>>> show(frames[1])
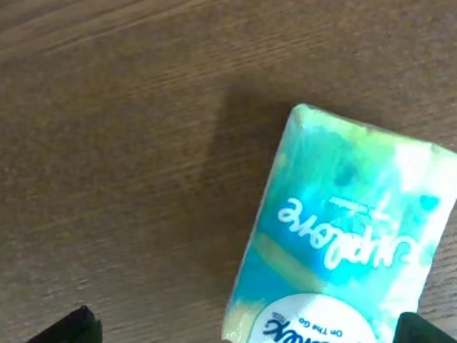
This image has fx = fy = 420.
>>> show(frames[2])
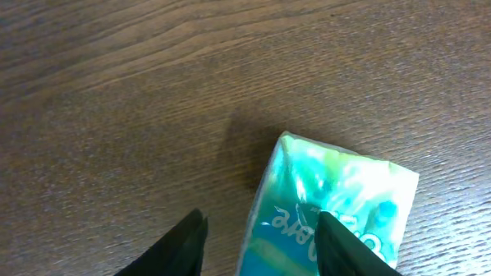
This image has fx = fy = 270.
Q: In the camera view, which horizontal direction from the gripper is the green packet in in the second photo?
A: Right.
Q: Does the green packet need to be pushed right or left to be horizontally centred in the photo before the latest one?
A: Left.
